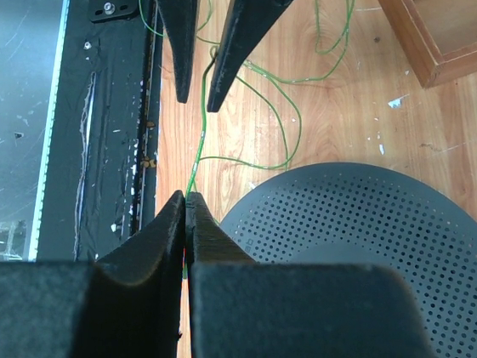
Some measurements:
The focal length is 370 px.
[INFO] TCP lateral offset to the wooden tray seen at column 473, row 2 (millimeters; use signs: + is right): +230
[INFO] the grey disc seen at column 337, row 213 left-right relation to gripper: right
